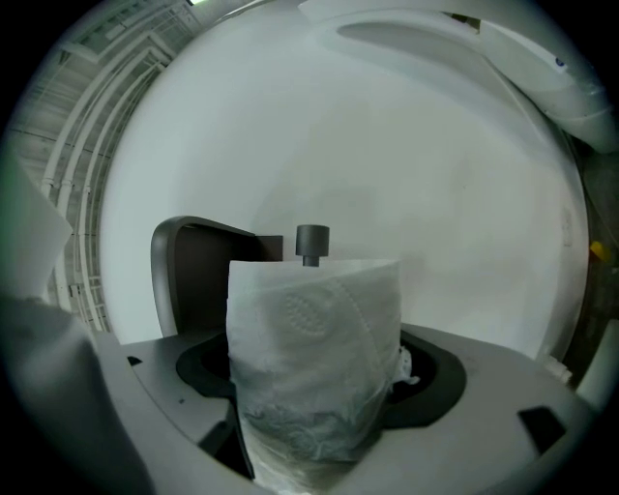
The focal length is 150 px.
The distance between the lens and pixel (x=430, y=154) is 12.1 cm.
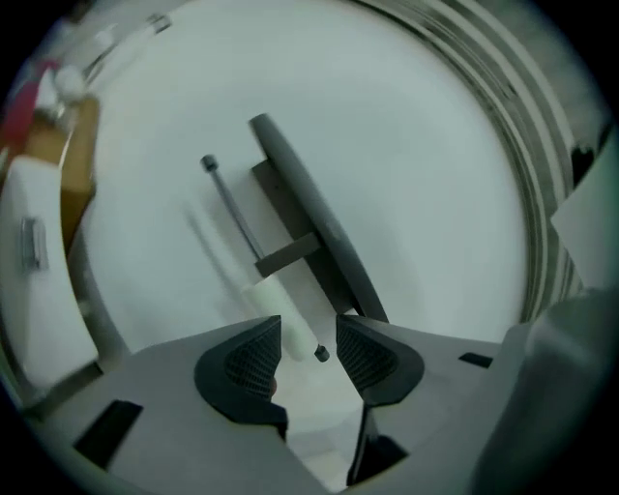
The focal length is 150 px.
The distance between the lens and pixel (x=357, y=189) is 23.0 cm.
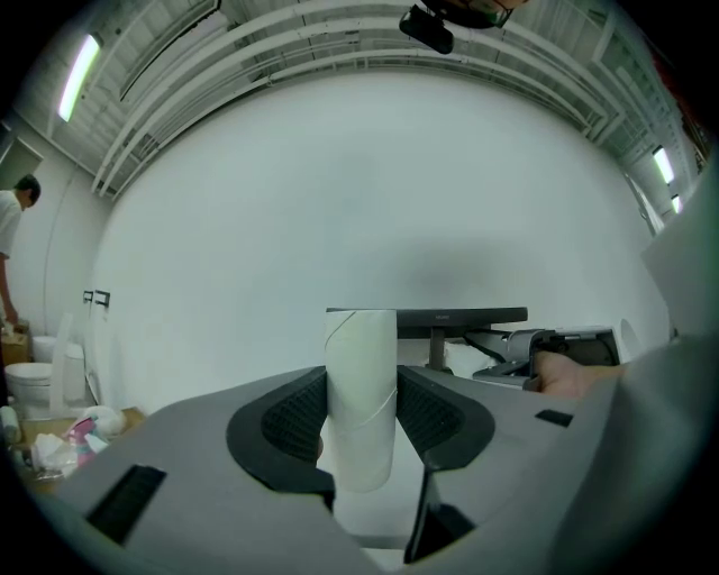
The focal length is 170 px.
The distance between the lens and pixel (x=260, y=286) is 33.6 cm.
